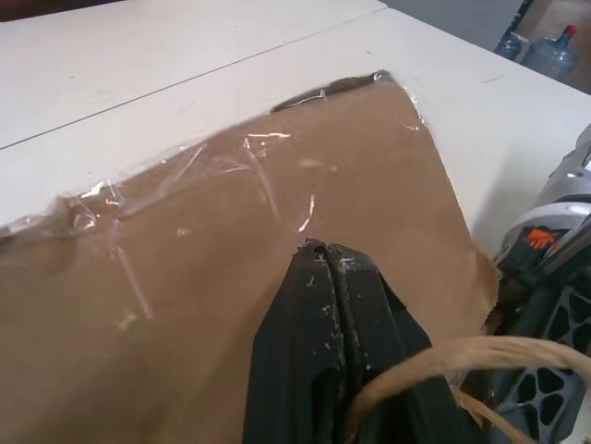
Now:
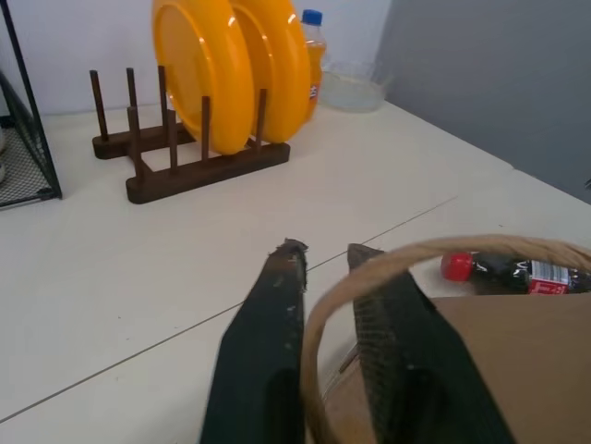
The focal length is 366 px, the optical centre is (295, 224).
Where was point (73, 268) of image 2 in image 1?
out of view
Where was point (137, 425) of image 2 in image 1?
out of view
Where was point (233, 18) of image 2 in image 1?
out of view
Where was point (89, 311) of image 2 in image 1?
out of view
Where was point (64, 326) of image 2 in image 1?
out of view
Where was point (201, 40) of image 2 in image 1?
out of view
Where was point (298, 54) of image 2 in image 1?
out of view
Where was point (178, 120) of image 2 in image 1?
out of view
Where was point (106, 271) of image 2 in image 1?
out of view
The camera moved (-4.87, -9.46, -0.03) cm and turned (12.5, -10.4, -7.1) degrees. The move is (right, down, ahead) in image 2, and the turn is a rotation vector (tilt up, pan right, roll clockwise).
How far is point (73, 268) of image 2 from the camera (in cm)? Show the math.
In image 1: out of view, so can't triangulate
Depth ≈ 28.3 cm
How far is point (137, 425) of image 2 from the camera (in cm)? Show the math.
In image 1: out of view, so can't triangulate
Depth ≈ 20.9 cm
